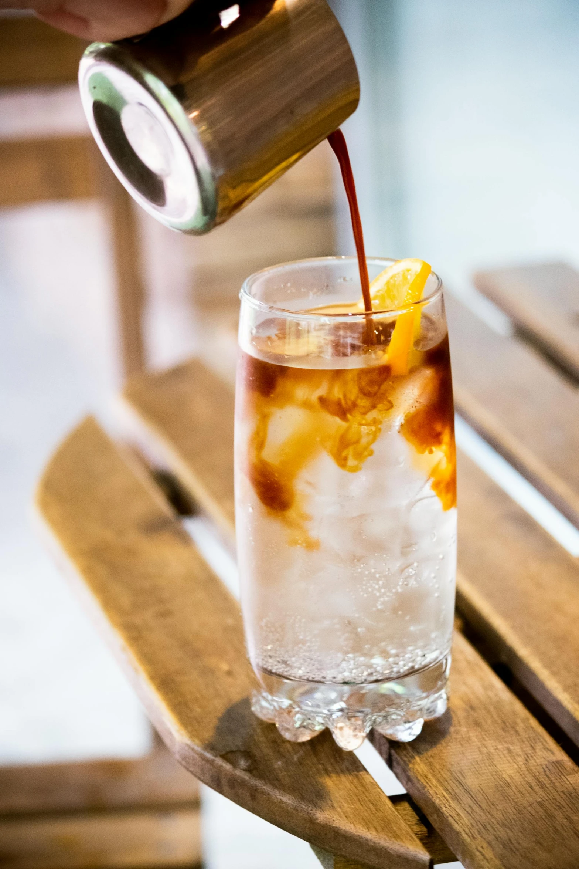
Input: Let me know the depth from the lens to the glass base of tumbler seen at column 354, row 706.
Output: approx. 45.7cm
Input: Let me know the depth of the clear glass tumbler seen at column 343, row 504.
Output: approx. 43.8cm
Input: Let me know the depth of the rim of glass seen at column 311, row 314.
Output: approx. 42.7cm
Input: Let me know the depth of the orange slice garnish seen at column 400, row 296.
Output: approx. 44.4cm
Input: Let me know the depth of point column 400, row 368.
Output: approx. 43.1cm
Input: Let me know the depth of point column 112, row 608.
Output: approx. 53.1cm
